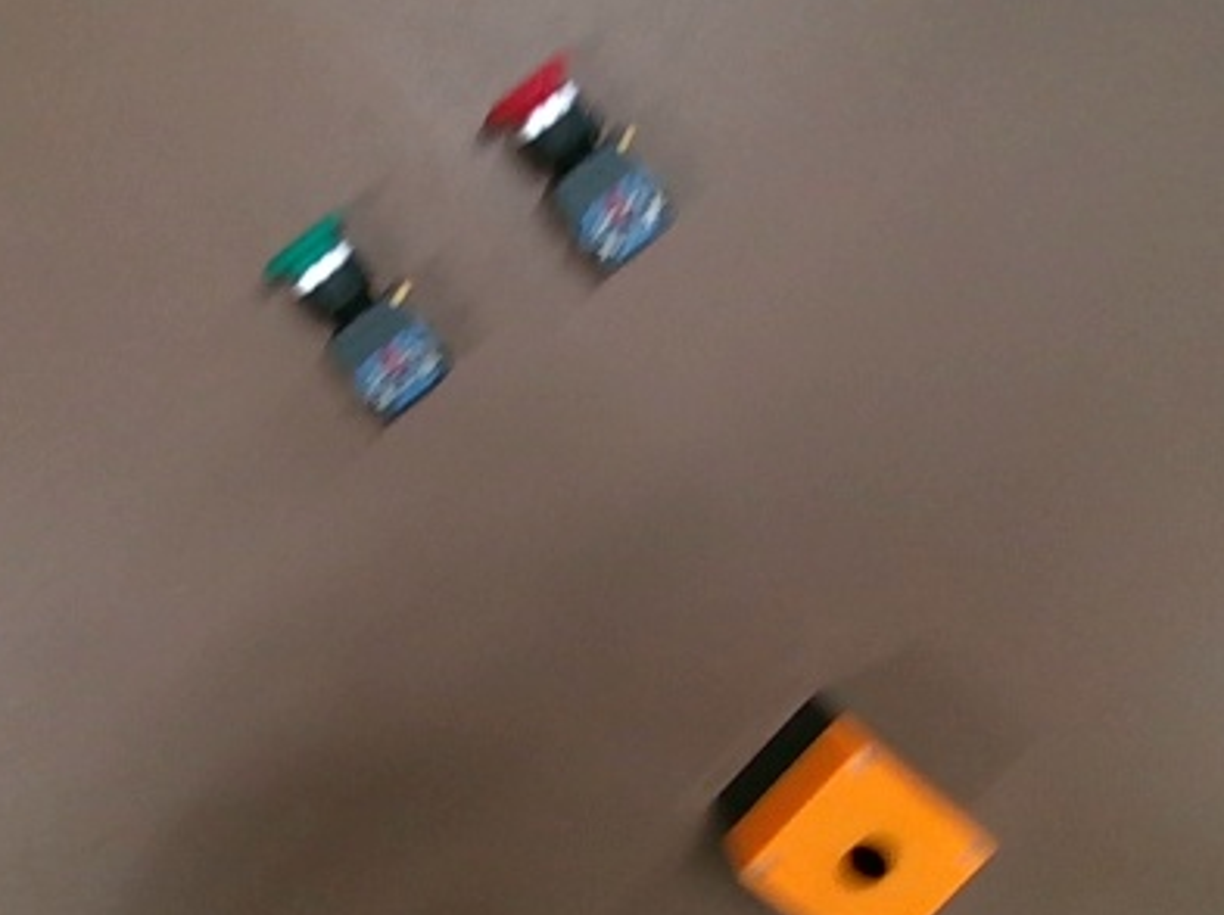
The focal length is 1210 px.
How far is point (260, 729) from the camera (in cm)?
53.6
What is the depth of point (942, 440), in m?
0.522
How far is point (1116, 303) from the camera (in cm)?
51.1
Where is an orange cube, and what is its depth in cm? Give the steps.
Location: (839, 835)
Opposite edges: (779, 911), (906, 766)
Size in the image = √((906 - 779)² + (911 - 766)²) = 193 px
Physical size ≈ 8.0 cm
Distance from the camera = focal length · physical size / size in the image = 1210 · 8.0 / 193 = 50.2 cm
